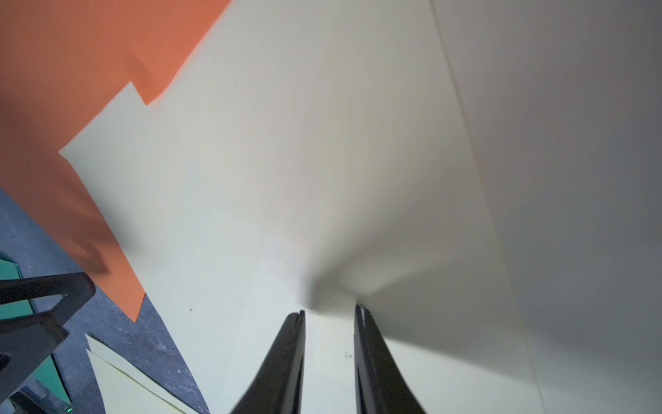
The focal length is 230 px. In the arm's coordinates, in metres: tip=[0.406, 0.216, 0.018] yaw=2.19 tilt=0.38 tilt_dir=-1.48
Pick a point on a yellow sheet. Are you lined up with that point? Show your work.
Yellow sheet: at (322, 179)
Spot straight below the gripper: (333, 317)
Gap right in the picture ≈ -0.005 m
Gap up in the picture ≈ 0.059 m
Picture right, in the arm's axes = (cos(yaw), sin(yaw)) = (cos(2.19), sin(2.19)) = (-0.580, 0.814)
Picture up, in the arm's axes = (-sin(yaw), cos(yaw)) = (-0.814, -0.580)
Move = gap right × picture right + gap up × picture up = -0.005 × (-0.580, 0.814) + 0.059 × (-0.814, -0.580) = (-0.045, -0.038) m
Target = tip + move = (0.406, 0.216) + (-0.045, -0.038) = (0.361, 0.178) m
Distance to move = √((-0.045)² + (-0.038)²) = 0.059 m
Lined up (within 0.02 m)? 0.059 ≥ 0.02, so no
